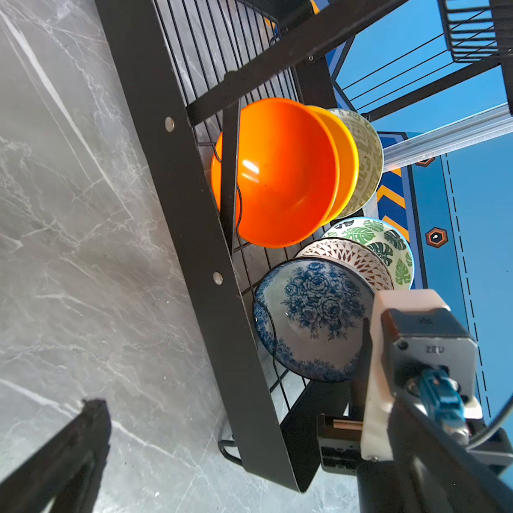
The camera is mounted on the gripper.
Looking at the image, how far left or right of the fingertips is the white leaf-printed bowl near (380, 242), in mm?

right 171

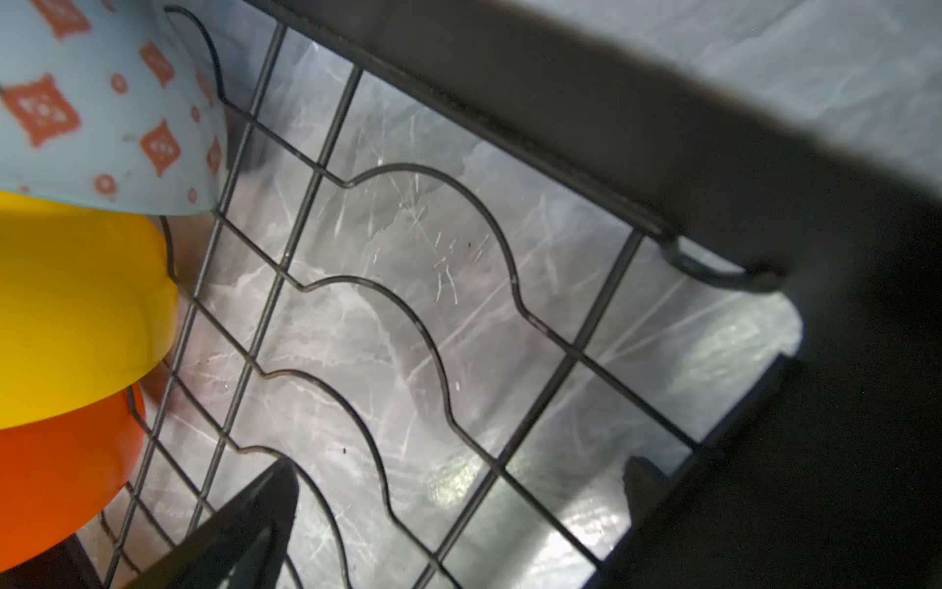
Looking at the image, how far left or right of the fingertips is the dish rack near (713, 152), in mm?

right 65

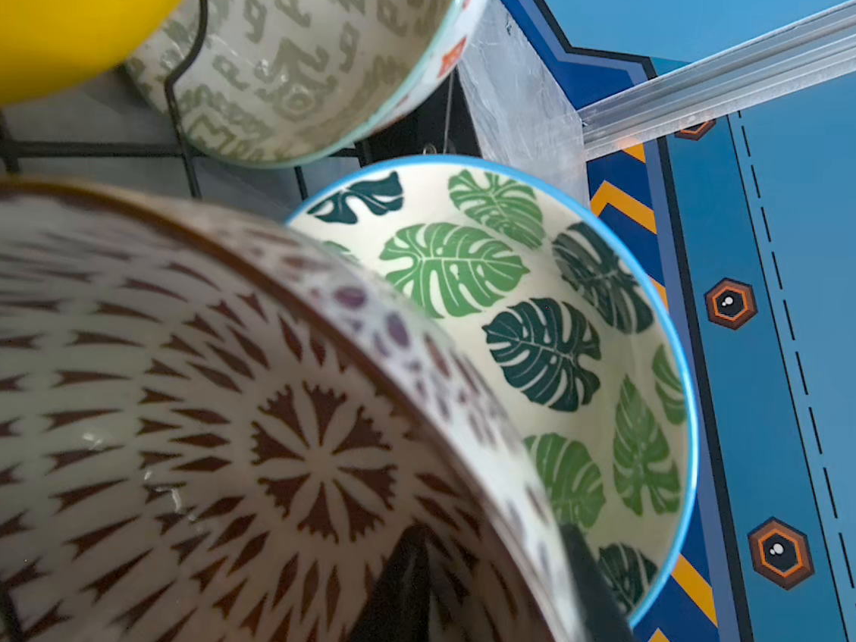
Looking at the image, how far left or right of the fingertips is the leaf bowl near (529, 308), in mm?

right 10

